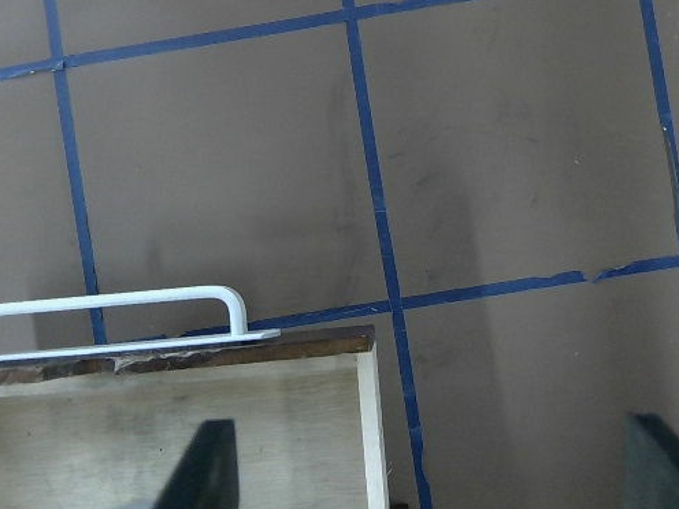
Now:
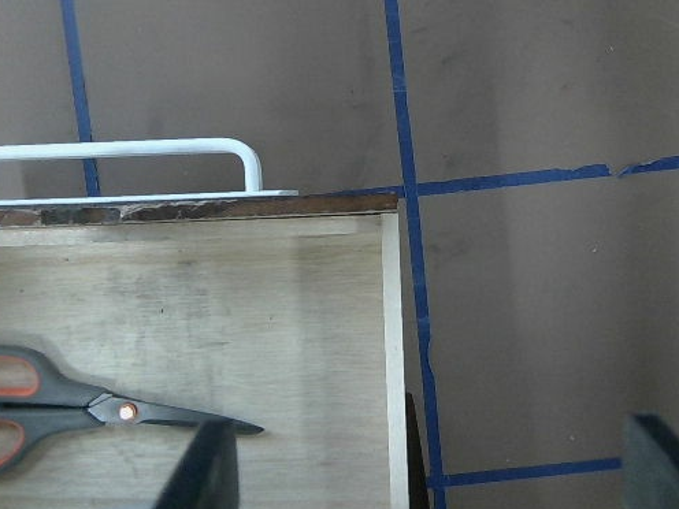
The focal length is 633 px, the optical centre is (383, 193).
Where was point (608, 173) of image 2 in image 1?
[583, 278]
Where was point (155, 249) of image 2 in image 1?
[151, 387]
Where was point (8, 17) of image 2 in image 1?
[18, 163]
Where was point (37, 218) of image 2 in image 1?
[39, 374]
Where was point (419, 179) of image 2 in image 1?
[403, 294]
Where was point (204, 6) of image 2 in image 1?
[196, 144]
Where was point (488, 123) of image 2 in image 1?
[465, 238]
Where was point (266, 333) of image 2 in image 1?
[256, 463]
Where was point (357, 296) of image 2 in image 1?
[342, 423]
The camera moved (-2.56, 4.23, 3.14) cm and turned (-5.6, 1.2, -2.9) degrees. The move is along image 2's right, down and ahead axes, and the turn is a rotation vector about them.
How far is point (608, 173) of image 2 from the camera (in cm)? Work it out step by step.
Same point in image 1: (583, 278)
Lens distortion: small
Without the rotation = (583, 278) rotated by (5.6, -1.2, 2.9) degrees = (564, 225)
Parallax in y = 225 − 173 = 52 px
Pixels from centre = 225 − 193 = 32 px
Depth = (focal length × move down − pixels from centre × move ahead) ÷ parallax = (633 × 4.23 − 32 × 3.14) ÷ 52 = (2677.59 − 100.48) ÷ 52 = 2577.11 ÷ 52 = 49.6 cm
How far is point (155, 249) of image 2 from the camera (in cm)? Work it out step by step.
Same point in image 1: (151, 387)
Lens distortion: small
Without the rotation = (151, 387) rotated by (5.6, -1.2, 2.9) degrees = (134, 310)
Parallax in y = 310 − 249 = 61 px
Pixels from centre = 310 − 193 = 117 px
Depth = (focal length × move down − pixels from centre × move ahead) ÷ parallax = (633 × 4.23 − 117 × 3.14) ÷ 61 = (2677.59 − 367.38) ÷ 61 = 2310.21 ÷ 61 = 37.9 cm
